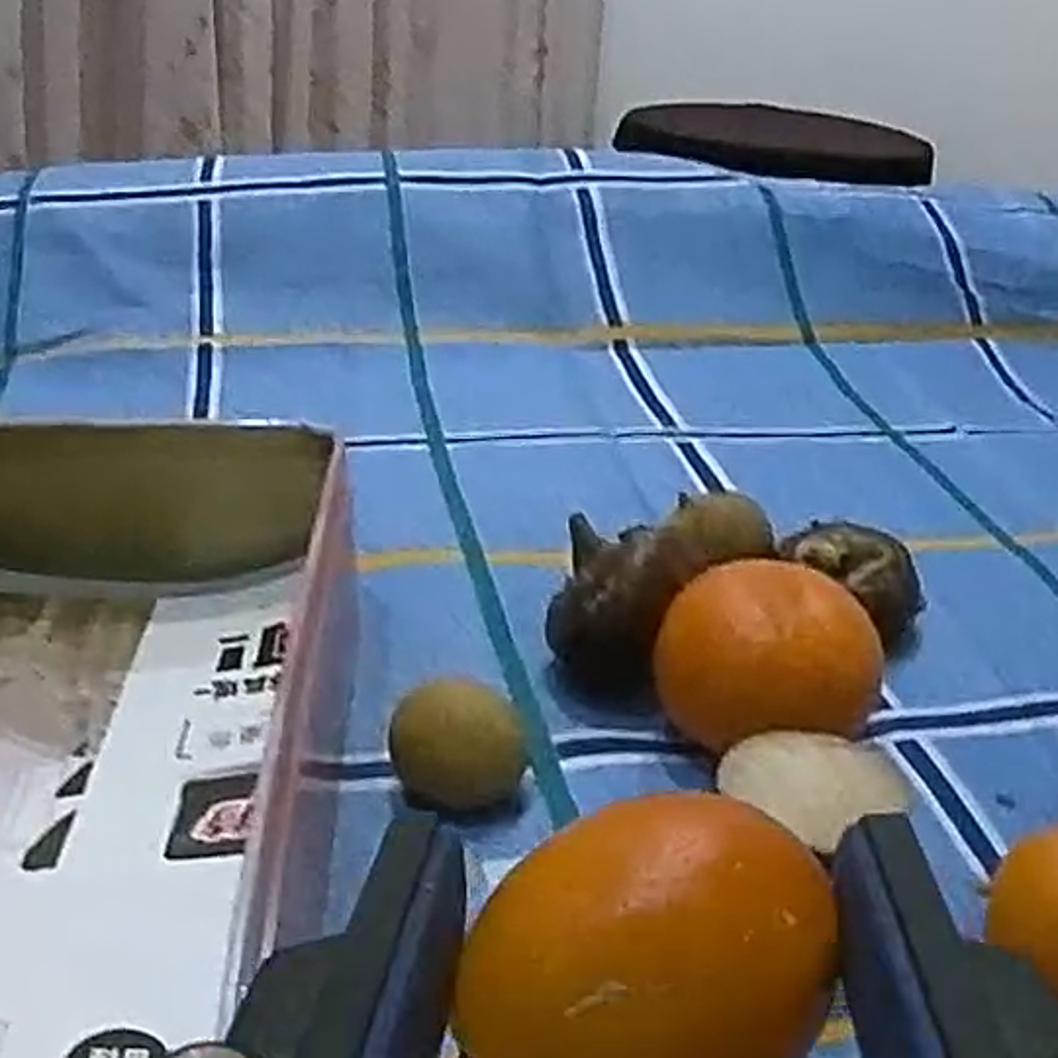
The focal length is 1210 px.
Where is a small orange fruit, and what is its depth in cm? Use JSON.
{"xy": [763, 641], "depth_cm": 23.6}
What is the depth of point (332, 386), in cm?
40.6
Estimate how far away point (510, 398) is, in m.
0.414
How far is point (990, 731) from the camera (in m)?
0.262
